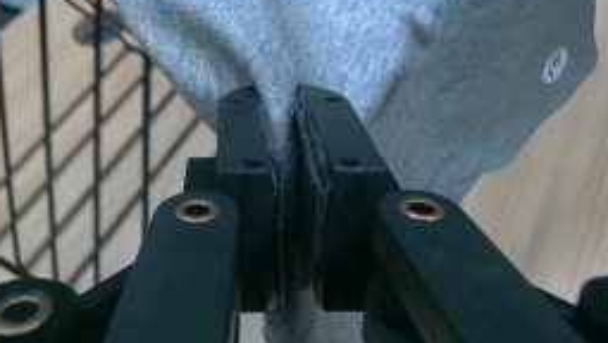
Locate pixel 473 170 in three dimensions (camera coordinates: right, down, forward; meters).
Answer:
(0.066, -0.001, 0.214)

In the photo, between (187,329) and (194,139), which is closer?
(187,329)

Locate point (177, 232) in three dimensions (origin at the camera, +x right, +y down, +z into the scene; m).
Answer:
(-0.017, 0.008, 0.069)

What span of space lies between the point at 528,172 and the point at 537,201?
20 mm

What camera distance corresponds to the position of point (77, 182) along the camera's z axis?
0.336 m

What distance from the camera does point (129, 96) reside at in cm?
38.3

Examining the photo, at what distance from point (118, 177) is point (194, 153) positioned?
0.054 metres

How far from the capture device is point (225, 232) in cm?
7.0

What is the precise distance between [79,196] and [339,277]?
28.6 centimetres

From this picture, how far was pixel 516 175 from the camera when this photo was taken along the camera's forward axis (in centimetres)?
33.3

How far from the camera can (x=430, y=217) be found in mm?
77

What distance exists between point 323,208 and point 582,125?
0.321 m

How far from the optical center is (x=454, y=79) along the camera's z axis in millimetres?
180

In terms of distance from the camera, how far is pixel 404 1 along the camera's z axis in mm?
159

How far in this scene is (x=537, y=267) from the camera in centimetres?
30.0

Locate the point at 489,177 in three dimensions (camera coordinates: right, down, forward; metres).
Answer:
(0.112, 0.003, 0.332)

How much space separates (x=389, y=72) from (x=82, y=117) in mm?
294

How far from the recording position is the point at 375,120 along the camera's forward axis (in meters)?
0.143

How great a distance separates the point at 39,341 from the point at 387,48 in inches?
4.75

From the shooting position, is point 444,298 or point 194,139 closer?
point 444,298
